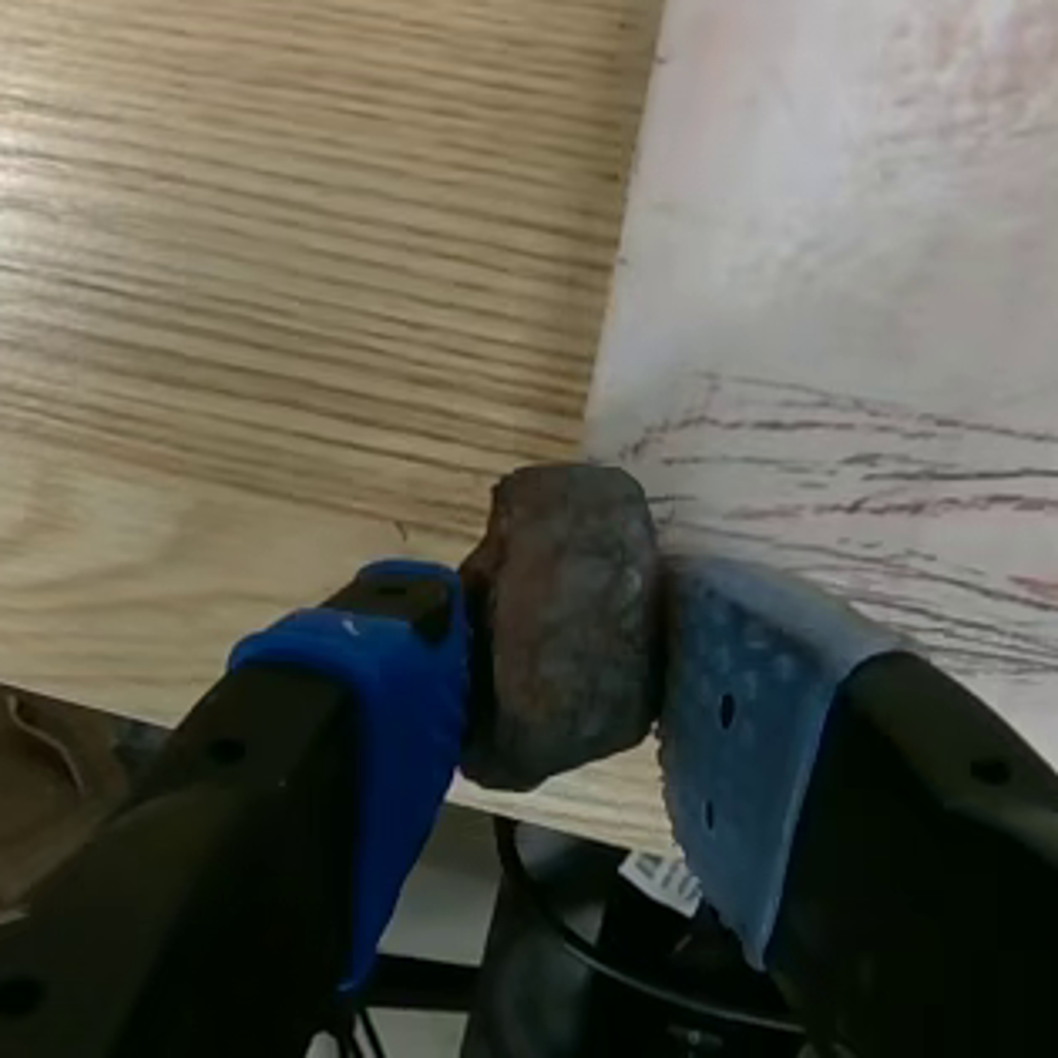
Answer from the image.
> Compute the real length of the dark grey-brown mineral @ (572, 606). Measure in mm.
34 mm.
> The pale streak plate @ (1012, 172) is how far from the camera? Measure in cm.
9.8 cm.
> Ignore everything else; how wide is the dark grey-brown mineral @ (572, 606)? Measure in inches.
0.8 in.
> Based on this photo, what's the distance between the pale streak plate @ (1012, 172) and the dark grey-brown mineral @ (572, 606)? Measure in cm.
5.9 cm.
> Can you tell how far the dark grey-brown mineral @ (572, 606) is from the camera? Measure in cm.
13.9 cm.
